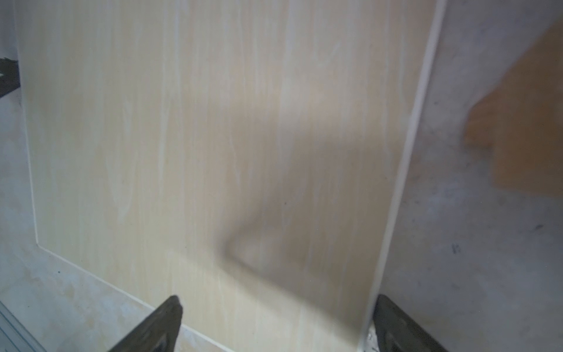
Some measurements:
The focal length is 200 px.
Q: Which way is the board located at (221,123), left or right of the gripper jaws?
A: left
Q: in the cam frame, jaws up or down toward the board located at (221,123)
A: up
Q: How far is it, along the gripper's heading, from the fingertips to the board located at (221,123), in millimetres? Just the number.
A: 48
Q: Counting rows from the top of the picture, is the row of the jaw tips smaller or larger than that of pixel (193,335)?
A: smaller
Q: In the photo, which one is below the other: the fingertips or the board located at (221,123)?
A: the fingertips
